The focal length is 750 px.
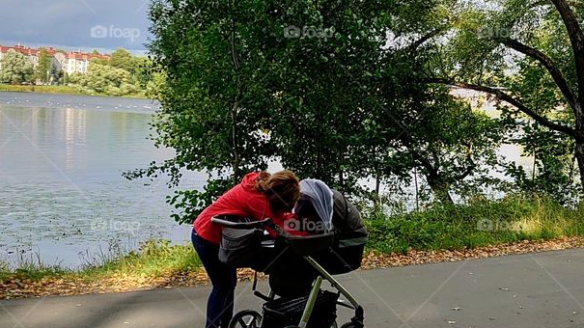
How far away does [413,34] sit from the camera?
61.8ft

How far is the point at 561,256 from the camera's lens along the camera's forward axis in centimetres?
1127

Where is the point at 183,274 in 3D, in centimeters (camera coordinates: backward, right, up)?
(-953, -137, -140)

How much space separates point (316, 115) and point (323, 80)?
70 cm

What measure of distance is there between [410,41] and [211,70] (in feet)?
21.4

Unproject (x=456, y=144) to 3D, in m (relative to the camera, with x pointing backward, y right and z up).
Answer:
(-19.43, 4.21, 0.50)

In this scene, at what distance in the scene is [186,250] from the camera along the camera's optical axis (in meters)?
10.7

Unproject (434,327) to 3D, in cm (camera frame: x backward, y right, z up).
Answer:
(-745, 142, -163)

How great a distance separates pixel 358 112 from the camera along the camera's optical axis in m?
16.2

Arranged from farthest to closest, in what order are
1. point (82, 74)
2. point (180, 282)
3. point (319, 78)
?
point (82, 74), point (319, 78), point (180, 282)

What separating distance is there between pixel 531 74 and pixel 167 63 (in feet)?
34.8

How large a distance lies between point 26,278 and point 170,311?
2393 millimetres

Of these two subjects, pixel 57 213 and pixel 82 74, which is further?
pixel 82 74

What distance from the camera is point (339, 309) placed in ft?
25.9

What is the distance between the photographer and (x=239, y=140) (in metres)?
14.8

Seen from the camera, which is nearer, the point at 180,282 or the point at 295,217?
the point at 295,217

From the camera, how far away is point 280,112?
14605mm

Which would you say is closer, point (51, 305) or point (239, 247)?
point (239, 247)

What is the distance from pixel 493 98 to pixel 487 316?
14286mm

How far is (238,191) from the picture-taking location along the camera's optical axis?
611 cm

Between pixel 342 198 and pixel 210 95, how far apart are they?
28.1ft

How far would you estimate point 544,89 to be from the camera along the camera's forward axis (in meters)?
21.7

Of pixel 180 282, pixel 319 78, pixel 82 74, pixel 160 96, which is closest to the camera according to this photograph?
pixel 180 282
